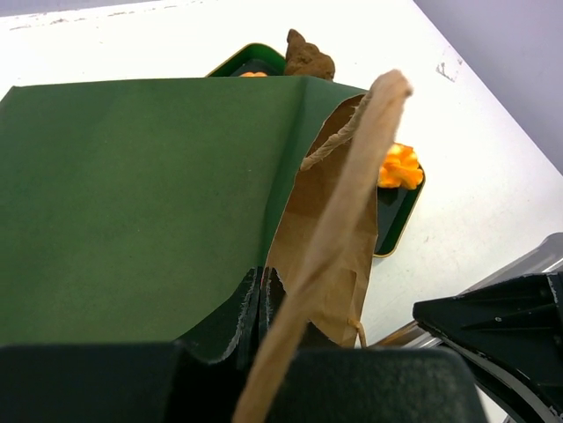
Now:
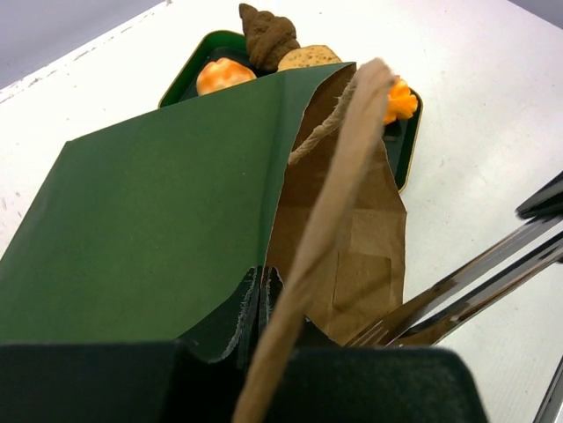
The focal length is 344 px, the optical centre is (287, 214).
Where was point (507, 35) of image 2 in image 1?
[502, 143]
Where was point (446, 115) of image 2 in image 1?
[440, 196]
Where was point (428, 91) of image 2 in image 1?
[430, 169]
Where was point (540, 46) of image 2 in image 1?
[525, 162]
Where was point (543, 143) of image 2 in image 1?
[510, 248]
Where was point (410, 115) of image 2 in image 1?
[413, 187]
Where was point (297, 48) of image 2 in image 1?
hidden
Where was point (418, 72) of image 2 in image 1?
[425, 149]
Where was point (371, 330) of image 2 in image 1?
hidden
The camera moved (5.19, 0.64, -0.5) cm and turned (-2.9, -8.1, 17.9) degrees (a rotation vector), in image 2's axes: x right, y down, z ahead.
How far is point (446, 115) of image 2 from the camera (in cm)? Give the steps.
Same point in image 1: (440, 196)
Lens distortion: small
With the camera's turn undone = (440, 196) rotated by (2.9, 8.1, -17.9) degrees = (486, 119)
Parallax in x = 486 − 446 = 40 px
Pixels from centre = 486 − 287 = 199 px
Depth = (focal length × move right − pixels from centre × move ahead) ÷ parallax = (344 × 5.19 − 199 × (-0.5)) ÷ 40 = (1785.36 − (-99.5)) ÷ 40 = 1884.86 ÷ 40 = 47.1 cm
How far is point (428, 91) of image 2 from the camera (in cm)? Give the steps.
Same point in image 1: (430, 169)
Lens distortion: small
With the camera's turn undone = (430, 169) rotated by (2.9, 8.1, -17.9) degrees = (466, 94)
Parallax in x = 466 − 428 = 38 px
Pixels from centre = 466 − 287 = 179 px
Depth = (focal length × move right − pixels from centre × move ahead) ÷ parallax = (344 × 5.19 − 179 × (-0.5)) ÷ 38 = (1785.36 − (-89.5)) ÷ 38 = 1874.86 ÷ 38 = 49.3 cm
